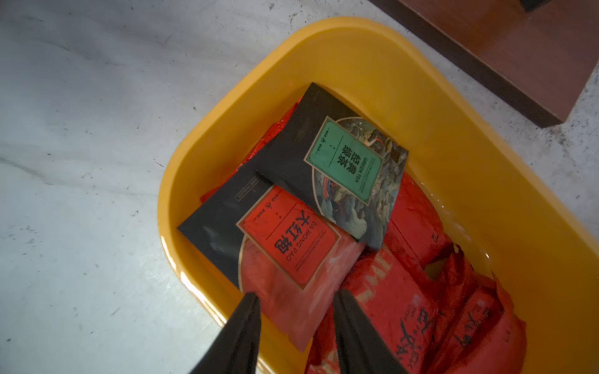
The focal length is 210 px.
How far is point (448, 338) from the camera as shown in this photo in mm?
127

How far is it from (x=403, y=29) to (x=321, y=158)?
0.147m

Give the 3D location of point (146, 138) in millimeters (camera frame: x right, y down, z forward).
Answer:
(-119, -33, 167)

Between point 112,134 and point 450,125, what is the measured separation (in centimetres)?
23.9

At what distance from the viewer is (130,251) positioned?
0.162m

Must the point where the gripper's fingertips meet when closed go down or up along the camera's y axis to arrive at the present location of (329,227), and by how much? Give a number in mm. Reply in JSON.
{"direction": "up", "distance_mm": 25}

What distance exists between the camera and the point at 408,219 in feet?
0.489

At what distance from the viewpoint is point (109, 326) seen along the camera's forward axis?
0.517 ft

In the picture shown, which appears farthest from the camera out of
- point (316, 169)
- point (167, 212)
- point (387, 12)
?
point (387, 12)

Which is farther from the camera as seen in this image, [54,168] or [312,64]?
[54,168]

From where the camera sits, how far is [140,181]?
0.165m

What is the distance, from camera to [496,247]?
0.159 m

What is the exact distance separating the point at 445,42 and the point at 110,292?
0.324m

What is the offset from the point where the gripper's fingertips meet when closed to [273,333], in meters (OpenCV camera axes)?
(-0.012, 0.023, 0.014)

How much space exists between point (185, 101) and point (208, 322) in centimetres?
16.3

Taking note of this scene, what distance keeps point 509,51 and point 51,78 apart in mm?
370

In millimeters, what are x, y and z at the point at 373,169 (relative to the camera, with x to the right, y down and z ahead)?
(54, -8, 144)

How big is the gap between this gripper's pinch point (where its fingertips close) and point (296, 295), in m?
0.020

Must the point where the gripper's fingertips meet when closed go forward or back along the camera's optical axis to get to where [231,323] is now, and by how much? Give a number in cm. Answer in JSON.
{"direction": "back", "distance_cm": 2.1}

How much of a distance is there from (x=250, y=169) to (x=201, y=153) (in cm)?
2.6

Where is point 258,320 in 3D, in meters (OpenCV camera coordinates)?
(-0.018, 0.060, 0.098)

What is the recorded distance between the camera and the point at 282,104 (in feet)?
0.471

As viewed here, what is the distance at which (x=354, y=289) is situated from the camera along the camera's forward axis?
0.121 m

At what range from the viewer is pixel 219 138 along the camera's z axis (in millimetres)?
115

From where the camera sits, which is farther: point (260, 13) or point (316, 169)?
point (260, 13)

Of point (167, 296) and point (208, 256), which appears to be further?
point (167, 296)

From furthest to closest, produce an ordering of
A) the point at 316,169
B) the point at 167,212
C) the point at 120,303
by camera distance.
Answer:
the point at 120,303 > the point at 316,169 > the point at 167,212
